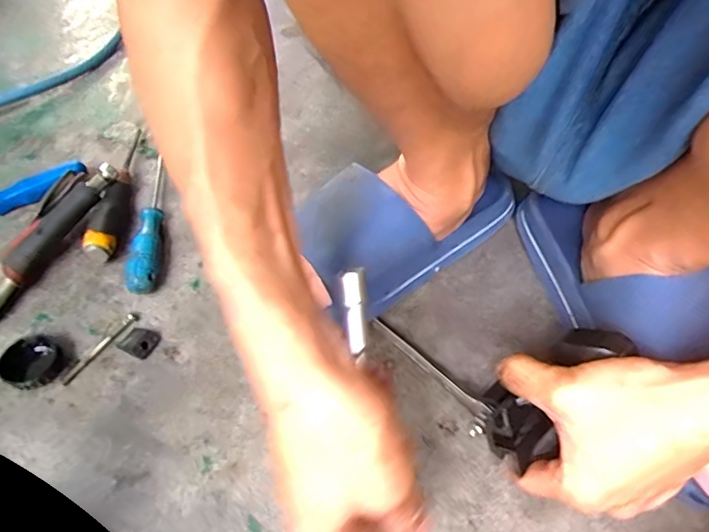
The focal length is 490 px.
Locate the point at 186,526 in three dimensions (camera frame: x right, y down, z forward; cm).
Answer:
(-11.5, 17.7, 32.4)

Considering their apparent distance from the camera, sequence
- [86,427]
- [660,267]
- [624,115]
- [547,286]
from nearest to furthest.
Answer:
[624,115], [660,267], [86,427], [547,286]

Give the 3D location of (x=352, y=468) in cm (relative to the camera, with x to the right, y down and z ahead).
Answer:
(-0.1, 9.0, 21.5)

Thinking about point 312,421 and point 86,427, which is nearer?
point 312,421

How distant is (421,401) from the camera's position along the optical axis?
378 millimetres

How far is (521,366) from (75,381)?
0.340m

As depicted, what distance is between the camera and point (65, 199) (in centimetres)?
46.7

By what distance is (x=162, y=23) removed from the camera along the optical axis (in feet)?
0.724

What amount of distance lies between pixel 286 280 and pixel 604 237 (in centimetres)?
25.1

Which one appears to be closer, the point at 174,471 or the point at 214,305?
the point at 174,471

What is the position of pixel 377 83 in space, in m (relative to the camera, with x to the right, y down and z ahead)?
(0.011, -0.090, 0.239)

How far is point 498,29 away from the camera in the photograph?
0.177 metres

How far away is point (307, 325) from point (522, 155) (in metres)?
0.229

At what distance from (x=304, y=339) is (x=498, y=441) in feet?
0.550

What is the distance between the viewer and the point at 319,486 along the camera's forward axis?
0.712ft

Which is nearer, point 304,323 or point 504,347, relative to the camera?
point 304,323

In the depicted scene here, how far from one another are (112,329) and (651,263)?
0.415 meters

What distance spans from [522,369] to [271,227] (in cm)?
17.7

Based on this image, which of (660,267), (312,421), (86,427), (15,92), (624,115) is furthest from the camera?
(15,92)

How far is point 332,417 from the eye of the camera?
21.3 cm

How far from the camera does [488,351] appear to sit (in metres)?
0.404

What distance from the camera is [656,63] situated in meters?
0.236

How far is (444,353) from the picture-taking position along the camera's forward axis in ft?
1.319
